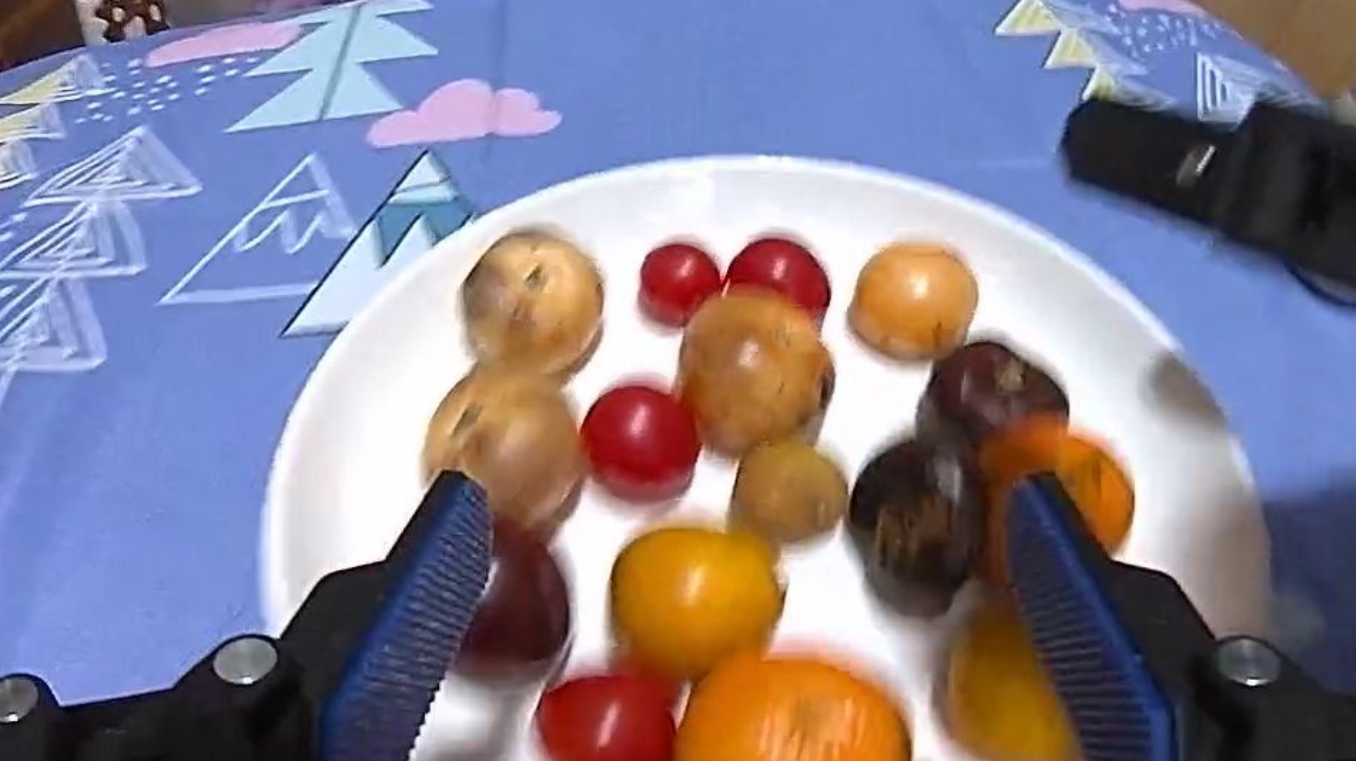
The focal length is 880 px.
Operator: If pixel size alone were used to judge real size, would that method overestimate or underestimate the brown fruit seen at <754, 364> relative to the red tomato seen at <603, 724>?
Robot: Underestimate.
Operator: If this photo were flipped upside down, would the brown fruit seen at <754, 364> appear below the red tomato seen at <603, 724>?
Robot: Yes.
